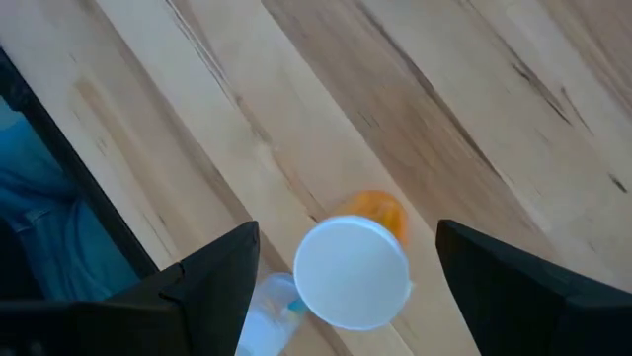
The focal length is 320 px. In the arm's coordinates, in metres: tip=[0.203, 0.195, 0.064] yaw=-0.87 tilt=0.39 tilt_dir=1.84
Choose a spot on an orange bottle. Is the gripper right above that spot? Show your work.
Orange bottle: pixel (360, 259)
Going straight down, the gripper lands at: (360, 224)
Offset right in the picture ≈ 0.001 m
Offset up in the picture ≈ -0.015 m
Picture right, in the arm's axes = (cos(yaw), sin(yaw)) = (cos(-0.87), sin(-0.87)) = (0.645, -0.764)
Picture up, in the arm's axes = (-sin(yaw), cos(yaw)) = (0.764, 0.645)
Move = offset right × picture right + offset up × picture up = 0.001 × (0.645, -0.764) + (-0.015) × (0.764, 0.645) = (-0.011, -0.010) m
Goal = tip + move = (0.203, 0.195) + (-0.011, -0.010) = (0.192, 0.185) m
Length of the move = √((-0.011)² + (-0.010)²) = 0.015 m
Lined up (within 0.02 m)? 0.015 < 0.02, so yes
